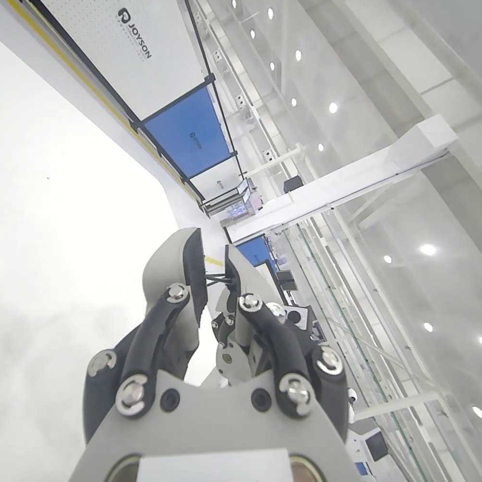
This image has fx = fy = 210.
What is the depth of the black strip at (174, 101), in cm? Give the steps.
Actual span ≈ 98.6 cm
Endpoints: (134, 128), (214, 76)
Span in the image = √((214 - 134)² + (128 - 76)²) = 95 px
Depth = focal length · actual span / span in the image = 210 · 98.6 / 95 = 218.0 cm
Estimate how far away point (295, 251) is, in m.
5.538
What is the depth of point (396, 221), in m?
3.871
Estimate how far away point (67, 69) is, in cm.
159.7
